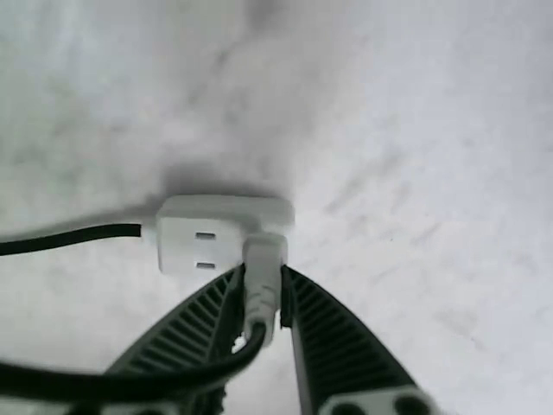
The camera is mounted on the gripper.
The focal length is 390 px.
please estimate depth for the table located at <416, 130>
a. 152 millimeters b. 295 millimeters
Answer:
a. 152 millimeters
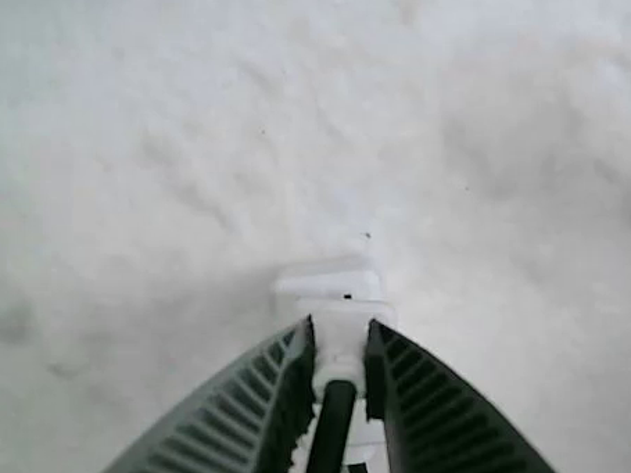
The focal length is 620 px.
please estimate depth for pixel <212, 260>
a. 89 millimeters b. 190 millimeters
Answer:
b. 190 millimeters
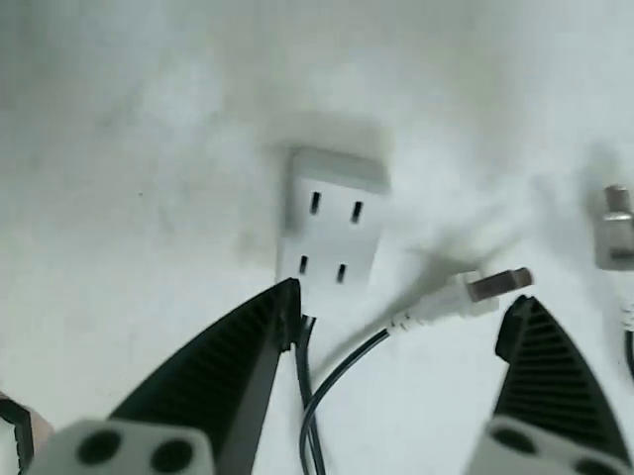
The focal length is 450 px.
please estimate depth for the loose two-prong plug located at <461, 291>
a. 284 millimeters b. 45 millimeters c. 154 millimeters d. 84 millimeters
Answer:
c. 154 millimeters
